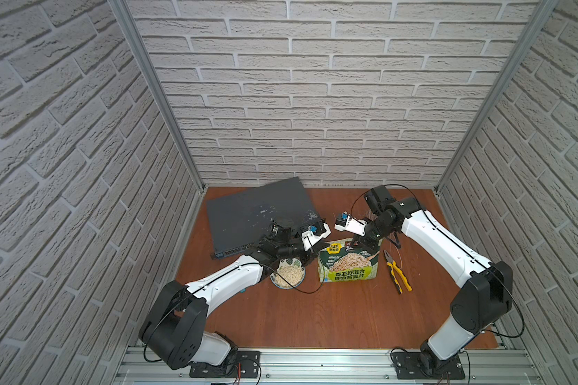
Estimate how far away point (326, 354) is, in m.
0.789
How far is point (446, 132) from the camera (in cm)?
104.0
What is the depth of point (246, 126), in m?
1.018
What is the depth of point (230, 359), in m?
0.656
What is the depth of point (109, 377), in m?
0.715
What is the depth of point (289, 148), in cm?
110.6
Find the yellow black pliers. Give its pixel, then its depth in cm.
(392, 265), 95.4 cm
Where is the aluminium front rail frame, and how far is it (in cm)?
(172, 369), 42.2 cm
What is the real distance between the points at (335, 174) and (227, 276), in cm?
81.8
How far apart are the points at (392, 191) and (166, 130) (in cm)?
102.0
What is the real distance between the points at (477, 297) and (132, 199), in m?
0.933
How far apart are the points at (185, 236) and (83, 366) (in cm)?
55.4
